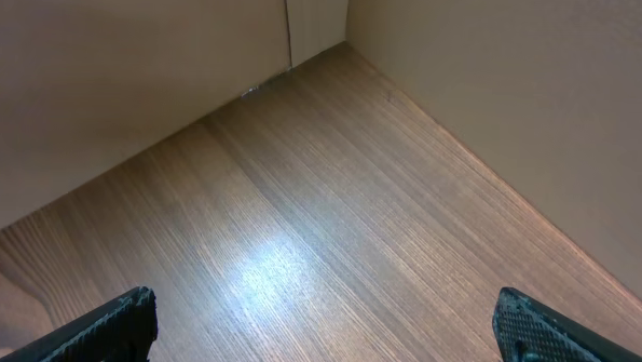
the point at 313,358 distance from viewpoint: 38cm
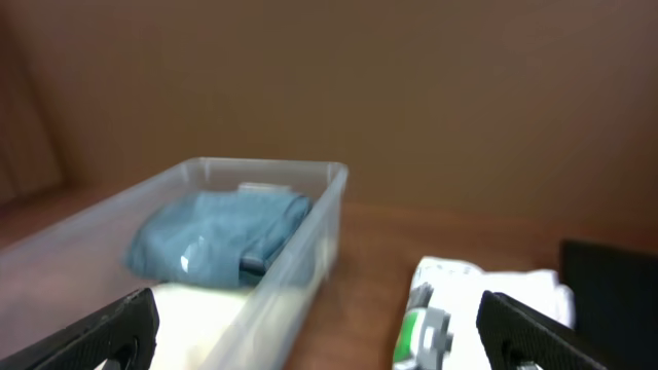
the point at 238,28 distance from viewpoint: 61cm
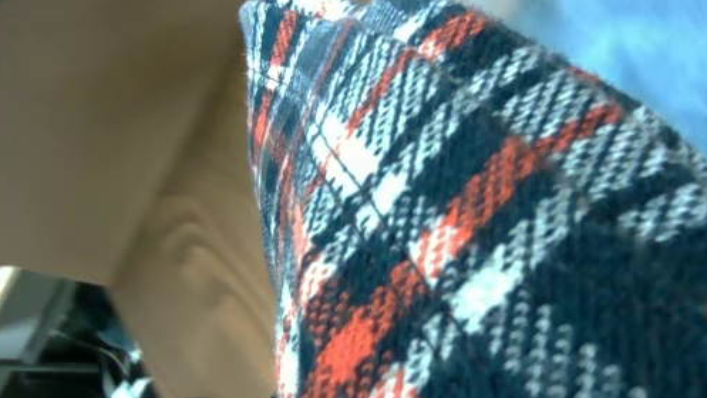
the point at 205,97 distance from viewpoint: 87cm
